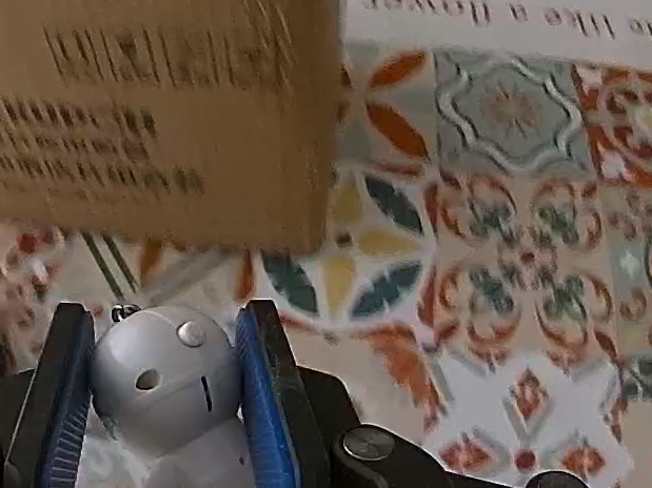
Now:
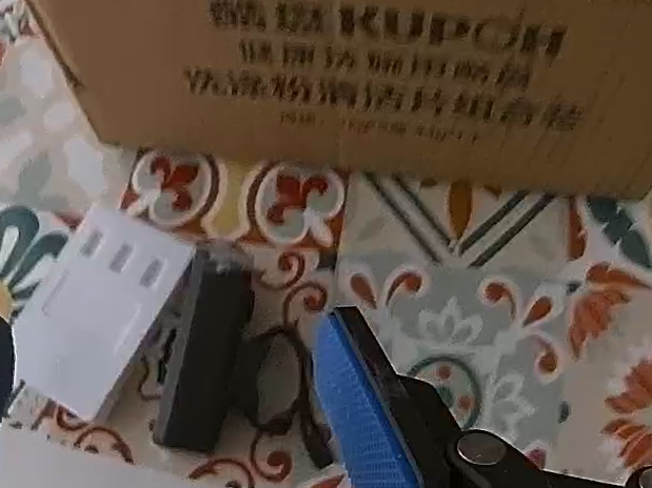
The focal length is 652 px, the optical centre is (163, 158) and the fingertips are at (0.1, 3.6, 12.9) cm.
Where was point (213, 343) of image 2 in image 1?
out of view
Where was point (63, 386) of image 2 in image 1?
out of view
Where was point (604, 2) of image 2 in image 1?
[167, 89]
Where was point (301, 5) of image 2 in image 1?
out of view
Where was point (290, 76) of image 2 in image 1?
out of view
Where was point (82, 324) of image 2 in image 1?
out of view
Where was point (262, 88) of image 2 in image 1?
out of view
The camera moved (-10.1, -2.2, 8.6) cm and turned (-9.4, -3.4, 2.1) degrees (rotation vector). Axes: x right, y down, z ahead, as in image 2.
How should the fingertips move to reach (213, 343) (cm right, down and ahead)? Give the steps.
Same point in image 1: out of view, so can't triangulate
Estimated depth ≈ 20.4 cm
Right of the camera ≈ 1.6 cm
Down from the camera ≈ 6.0 cm
Offset = (right, down, depth) - fingertips = (1.6, 6.0, 20.4) - (0.1, 3.6, 12.9) = (1.5, 2.4, 7.5) cm
Would closing now pinch that exact spot? no
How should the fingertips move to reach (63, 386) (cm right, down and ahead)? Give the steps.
Same point in image 1: out of view, so can't triangulate
Estimated depth ≈ 21.8 cm
Right of the camera ≈ -3.5 cm
Down from the camera ≈ 8.1 cm
Offset = (right, down, depth) - fingertips = (-3.5, 8.1, 21.8) - (0.1, 3.6, 12.9) = (-3.6, 4.5, 8.9) cm
Would closing now pinch that exact spot? no
